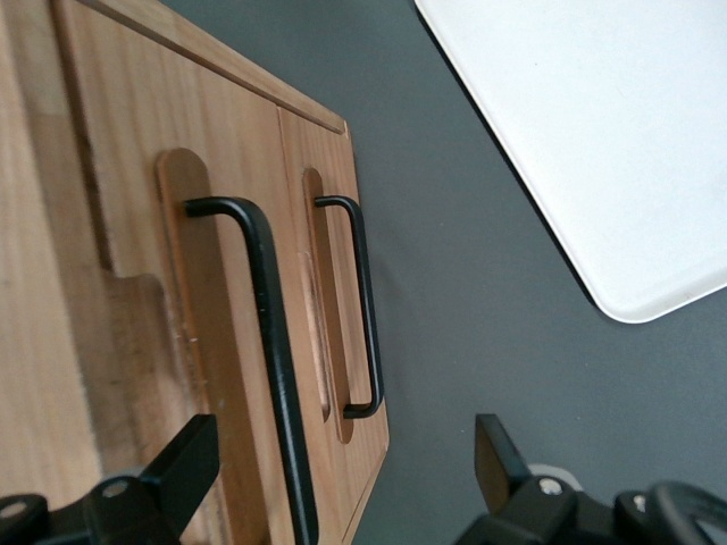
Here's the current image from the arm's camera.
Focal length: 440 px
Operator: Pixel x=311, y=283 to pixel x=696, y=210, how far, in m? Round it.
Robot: Estimated: 0.33 metres.
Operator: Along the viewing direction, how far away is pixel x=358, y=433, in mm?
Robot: Approximately 374 millimetres.
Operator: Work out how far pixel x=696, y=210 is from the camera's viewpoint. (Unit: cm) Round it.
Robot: Close to 37 centimetres.
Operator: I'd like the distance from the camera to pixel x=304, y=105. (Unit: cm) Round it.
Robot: The camera is 33 centimetres from pixel x=304, y=105.
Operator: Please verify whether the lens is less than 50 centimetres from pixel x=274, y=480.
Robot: Yes
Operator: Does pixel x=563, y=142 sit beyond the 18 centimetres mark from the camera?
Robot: Yes
